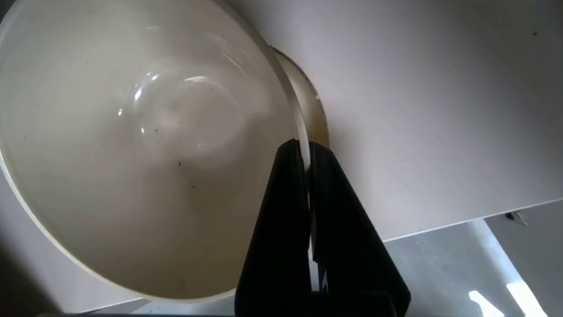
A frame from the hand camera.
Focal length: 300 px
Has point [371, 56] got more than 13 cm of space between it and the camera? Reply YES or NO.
YES
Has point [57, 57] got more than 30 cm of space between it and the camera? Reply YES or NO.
NO
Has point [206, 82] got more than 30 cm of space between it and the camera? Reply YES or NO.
NO
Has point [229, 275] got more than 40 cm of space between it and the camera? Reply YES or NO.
NO
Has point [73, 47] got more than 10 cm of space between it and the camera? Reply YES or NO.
YES
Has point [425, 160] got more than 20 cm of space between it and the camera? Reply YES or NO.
NO
